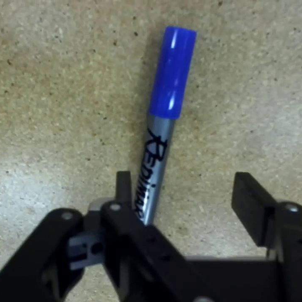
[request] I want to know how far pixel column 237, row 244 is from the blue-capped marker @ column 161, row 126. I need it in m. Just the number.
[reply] 0.110
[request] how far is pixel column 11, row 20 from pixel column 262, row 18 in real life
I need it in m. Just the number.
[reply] 0.137
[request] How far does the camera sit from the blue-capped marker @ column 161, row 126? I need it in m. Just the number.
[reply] 0.173
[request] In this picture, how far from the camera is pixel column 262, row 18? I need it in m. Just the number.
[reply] 0.175
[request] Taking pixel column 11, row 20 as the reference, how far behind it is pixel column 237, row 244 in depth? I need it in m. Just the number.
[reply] 0.061
